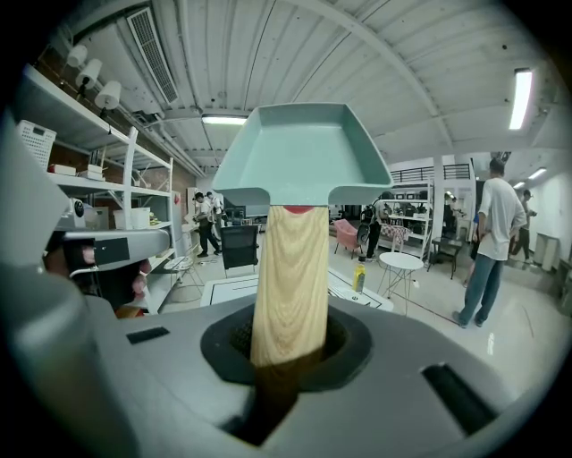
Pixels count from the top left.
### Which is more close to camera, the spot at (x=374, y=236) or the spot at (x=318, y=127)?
the spot at (x=318, y=127)

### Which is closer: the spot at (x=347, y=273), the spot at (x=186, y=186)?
the spot at (x=347, y=273)

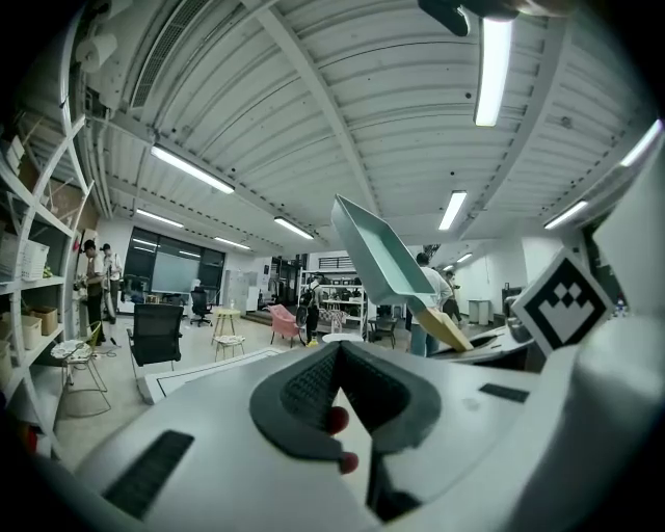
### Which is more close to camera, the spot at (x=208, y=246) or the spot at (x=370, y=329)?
the spot at (x=370, y=329)

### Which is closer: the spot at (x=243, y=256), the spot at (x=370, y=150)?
the spot at (x=370, y=150)

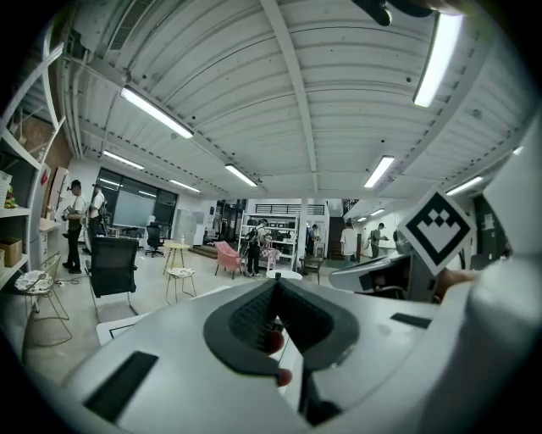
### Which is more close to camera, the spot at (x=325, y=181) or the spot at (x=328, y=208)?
the spot at (x=325, y=181)

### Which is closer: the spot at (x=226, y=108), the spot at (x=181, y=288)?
the spot at (x=226, y=108)

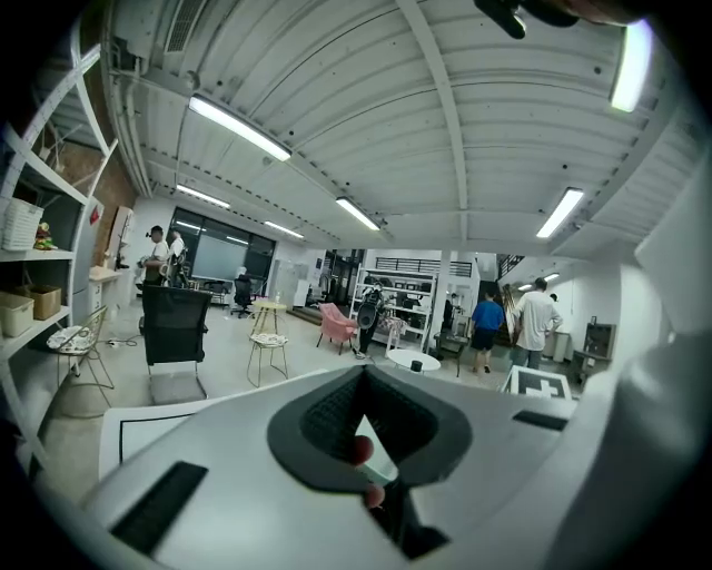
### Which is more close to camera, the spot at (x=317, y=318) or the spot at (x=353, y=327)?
the spot at (x=353, y=327)

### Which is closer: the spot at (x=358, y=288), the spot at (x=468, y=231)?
the spot at (x=468, y=231)

